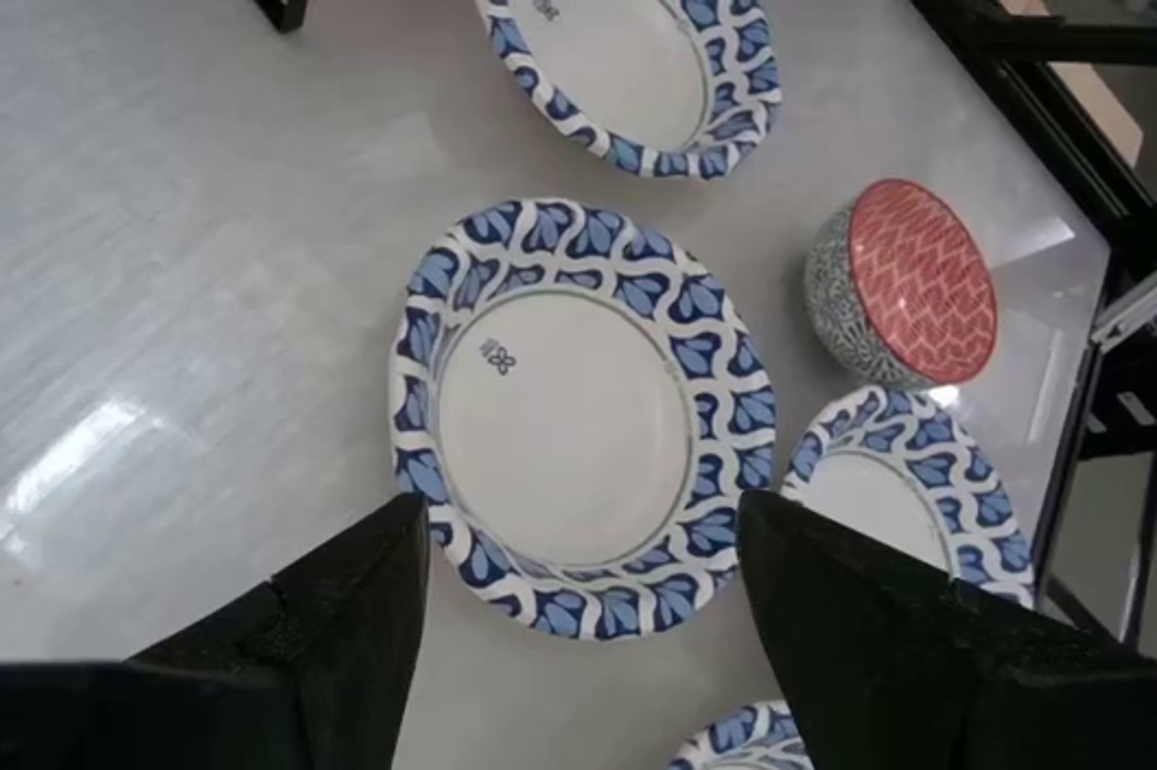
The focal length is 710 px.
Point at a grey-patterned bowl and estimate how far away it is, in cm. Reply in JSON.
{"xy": [900, 294], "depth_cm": 37.9}
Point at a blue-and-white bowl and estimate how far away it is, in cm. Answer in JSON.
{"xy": [641, 73], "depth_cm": 40.4}
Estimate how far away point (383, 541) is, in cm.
8.6
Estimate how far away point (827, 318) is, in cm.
38.3
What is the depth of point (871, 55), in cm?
52.7
